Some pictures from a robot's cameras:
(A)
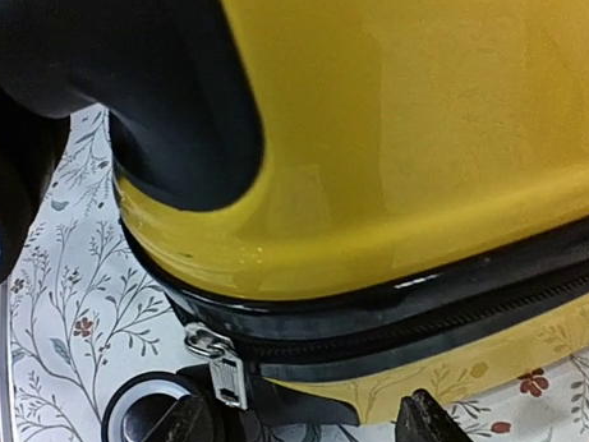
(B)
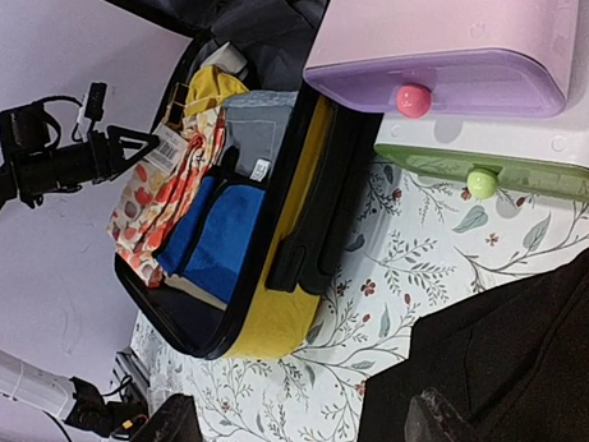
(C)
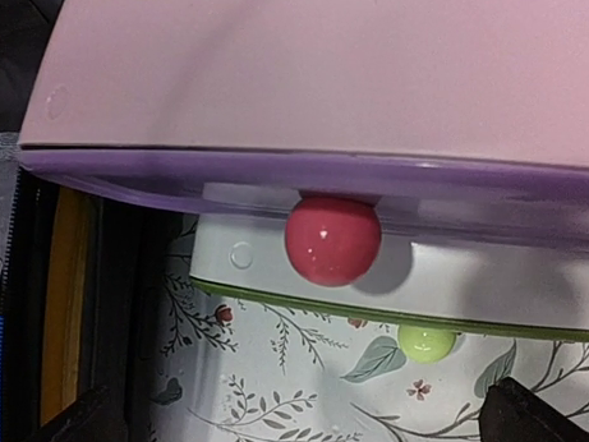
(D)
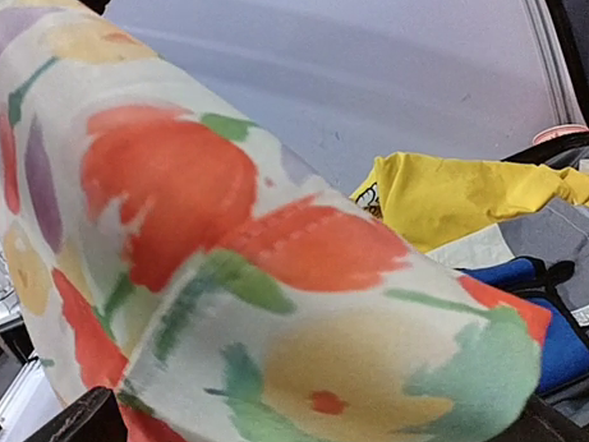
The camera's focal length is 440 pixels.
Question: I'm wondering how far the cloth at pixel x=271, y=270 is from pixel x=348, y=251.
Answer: Roughly 13 mm

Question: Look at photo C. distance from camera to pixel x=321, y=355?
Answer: Roughly 221 mm

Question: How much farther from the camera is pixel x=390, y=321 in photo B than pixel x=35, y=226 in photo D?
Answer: 283 mm

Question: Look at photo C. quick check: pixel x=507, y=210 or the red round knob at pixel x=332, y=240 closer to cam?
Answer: Pixel x=507, y=210

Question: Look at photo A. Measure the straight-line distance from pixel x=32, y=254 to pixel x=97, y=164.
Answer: Roughly 116 mm

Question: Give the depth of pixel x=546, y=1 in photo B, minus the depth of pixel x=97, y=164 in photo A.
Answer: -219 mm

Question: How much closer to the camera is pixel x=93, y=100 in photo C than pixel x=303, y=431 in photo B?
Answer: 327 mm

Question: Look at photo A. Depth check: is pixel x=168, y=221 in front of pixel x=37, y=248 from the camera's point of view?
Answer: Yes

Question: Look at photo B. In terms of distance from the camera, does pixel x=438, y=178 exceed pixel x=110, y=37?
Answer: No

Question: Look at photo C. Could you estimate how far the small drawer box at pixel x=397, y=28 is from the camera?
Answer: Roughly 70 mm

